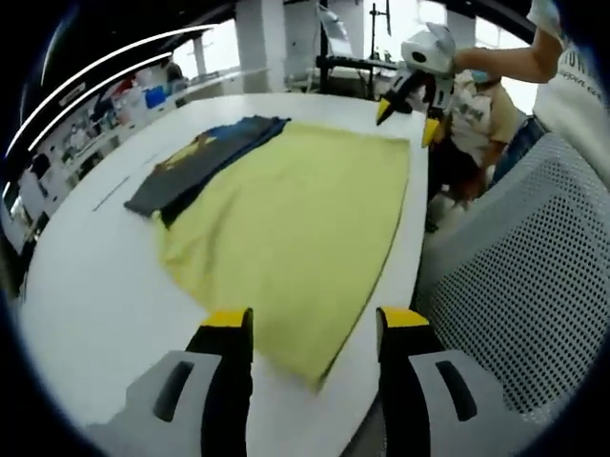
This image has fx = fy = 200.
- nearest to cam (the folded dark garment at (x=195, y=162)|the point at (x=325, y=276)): The point at (x=325, y=276).
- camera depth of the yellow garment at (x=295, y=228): 19.5 centimetres.
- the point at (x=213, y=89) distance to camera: 216.0 centimetres.
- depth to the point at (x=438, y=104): 22.8 centimetres.
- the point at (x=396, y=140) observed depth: 33.0 centimetres.
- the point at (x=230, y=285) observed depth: 15.4 centimetres.
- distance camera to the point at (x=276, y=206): 21.8 centimetres.
